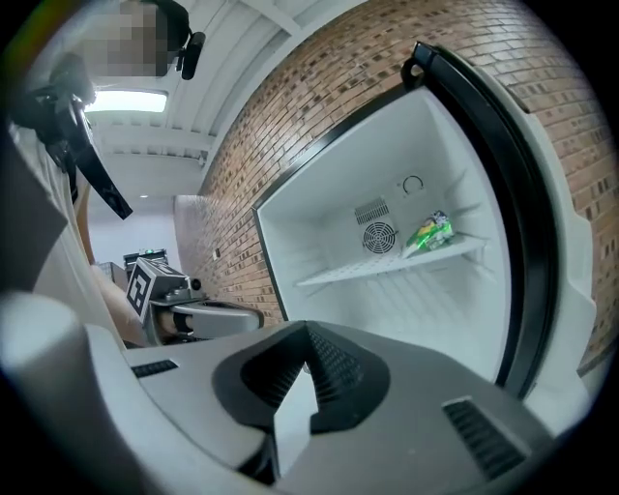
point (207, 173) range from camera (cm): 148.1
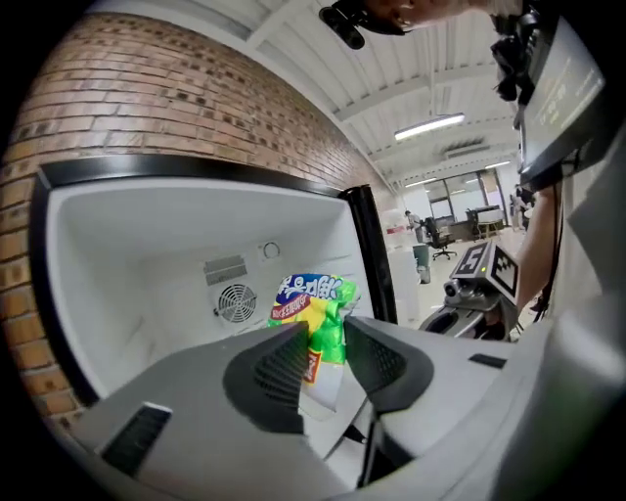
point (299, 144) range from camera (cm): 81.0
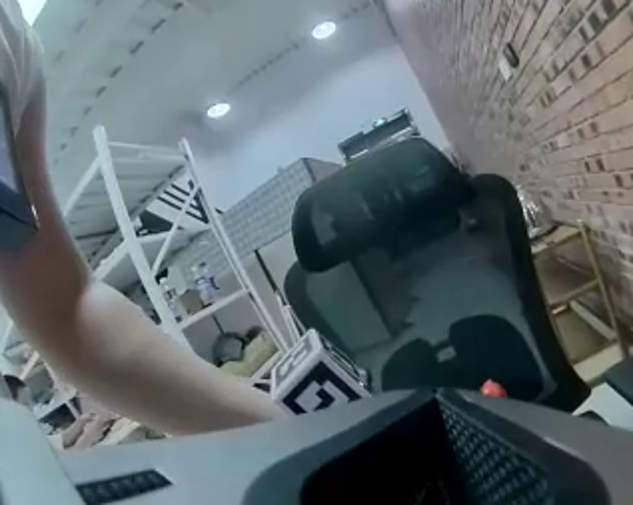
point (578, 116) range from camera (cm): 61.7
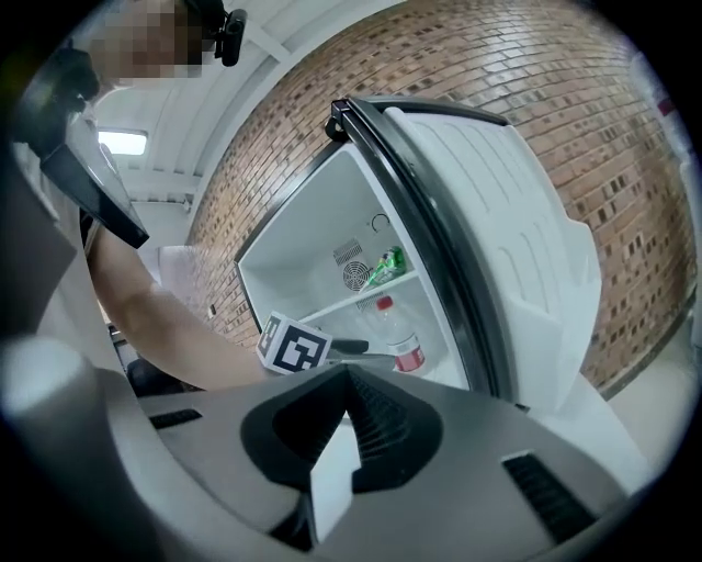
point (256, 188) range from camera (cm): 79.6
